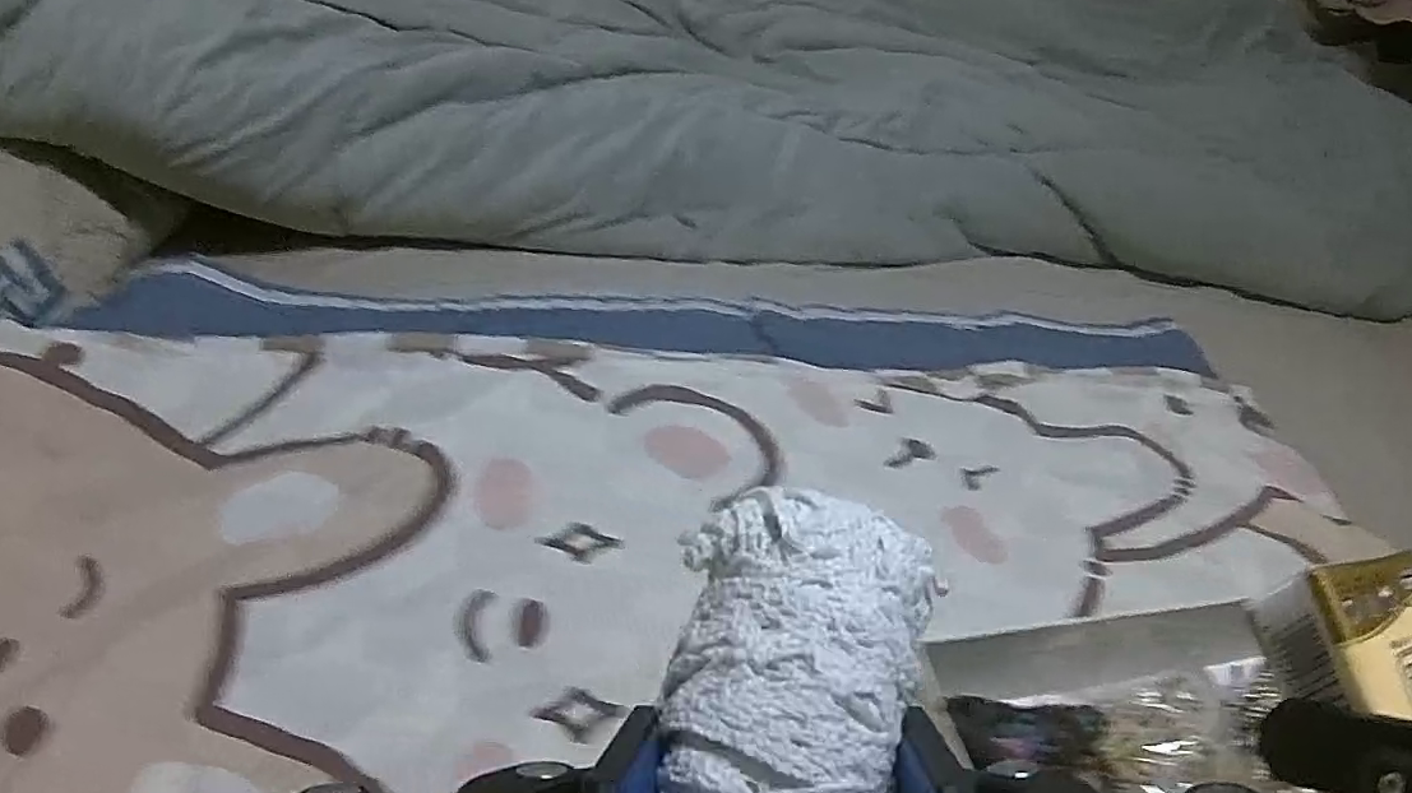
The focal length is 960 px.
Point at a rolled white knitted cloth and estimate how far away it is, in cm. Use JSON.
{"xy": [783, 713], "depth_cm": 12.9}
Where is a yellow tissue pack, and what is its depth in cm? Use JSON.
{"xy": [1376, 636], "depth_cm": 17.2}
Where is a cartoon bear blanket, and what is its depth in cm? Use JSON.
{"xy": [146, 547], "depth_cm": 38.9}
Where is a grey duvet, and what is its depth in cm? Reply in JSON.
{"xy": [656, 88], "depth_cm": 73.4}
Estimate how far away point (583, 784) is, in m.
0.110
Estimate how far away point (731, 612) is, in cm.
14.1
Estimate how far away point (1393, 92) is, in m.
1.158
